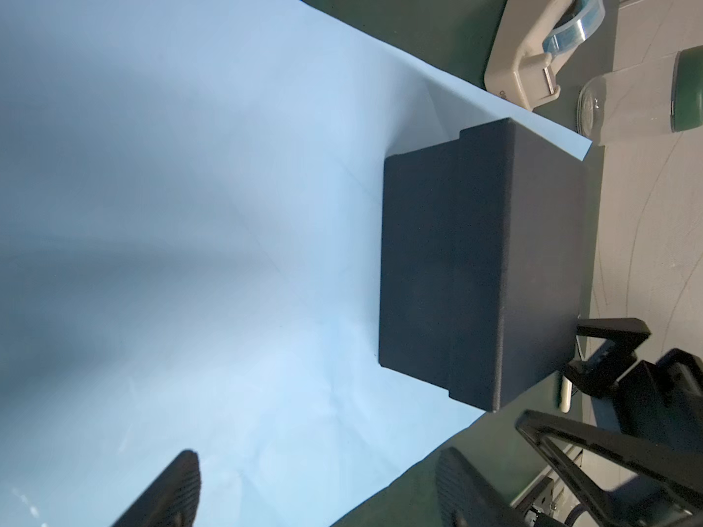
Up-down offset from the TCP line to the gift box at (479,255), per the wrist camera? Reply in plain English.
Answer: The up/down move of the end effector in its own frame that lines it up with the gift box at (479,255) is 2.8 cm up.
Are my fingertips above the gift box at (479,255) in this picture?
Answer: No.
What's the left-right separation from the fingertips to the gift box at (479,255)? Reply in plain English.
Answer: To be in line with the gift box at (479,255), the fingertips should slide 7.9 cm to the right.
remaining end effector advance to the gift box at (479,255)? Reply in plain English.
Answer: The axial distance from the jaws to the gift box at (479,255) is 8.6 cm.
